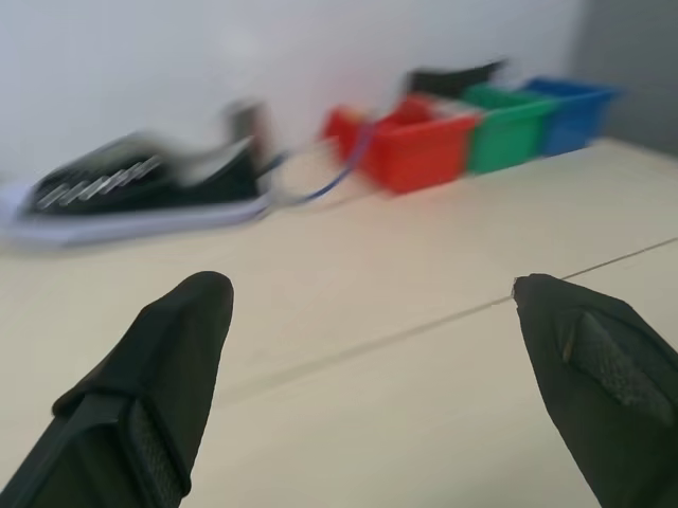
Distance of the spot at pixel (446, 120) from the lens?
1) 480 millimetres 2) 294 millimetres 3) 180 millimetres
1

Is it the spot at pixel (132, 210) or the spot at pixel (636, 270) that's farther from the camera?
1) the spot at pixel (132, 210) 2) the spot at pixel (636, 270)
1

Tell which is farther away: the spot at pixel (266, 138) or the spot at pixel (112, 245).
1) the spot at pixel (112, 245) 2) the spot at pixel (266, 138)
2

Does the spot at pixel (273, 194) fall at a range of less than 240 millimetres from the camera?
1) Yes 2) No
2

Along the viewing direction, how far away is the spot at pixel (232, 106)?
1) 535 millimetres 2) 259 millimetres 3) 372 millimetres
1

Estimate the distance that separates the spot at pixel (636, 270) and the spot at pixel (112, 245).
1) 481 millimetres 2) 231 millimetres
1

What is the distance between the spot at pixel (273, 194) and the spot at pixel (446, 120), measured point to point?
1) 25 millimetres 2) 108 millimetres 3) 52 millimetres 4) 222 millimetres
4

